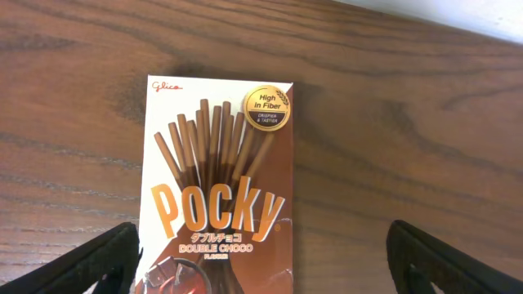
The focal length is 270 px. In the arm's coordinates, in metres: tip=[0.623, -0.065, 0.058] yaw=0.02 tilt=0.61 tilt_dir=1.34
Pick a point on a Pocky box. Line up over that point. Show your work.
Pocky box: pixel (217, 196)
Going straight down, the gripper lands at: (246, 227)
Gap right in the picture ≈ -0.014 m
Gap up in the picture ≈ 0.015 m
Picture right, in the arm's axes = (cos(yaw), sin(yaw)) = (cos(0.02), sin(0.02)) = (1.000, 0.020)
Picture up, in the arm's axes = (-sin(yaw), cos(yaw)) = (-0.020, 1.000)
Move = gap right · picture right + gap up · picture up = -0.014 · (1.000, 0.020) + 0.015 · (-0.020, 1.000) = (-0.014, 0.015) m
Goal = tip + move = (0.623, -0.065) + (-0.014, 0.015) = (0.609, -0.050) m
Length of the move = √((-0.014)² + 0.015²) = 0.021 m
Lined up to begin with (within 0.02 m)? 0.021 ≥ 0.02, so no
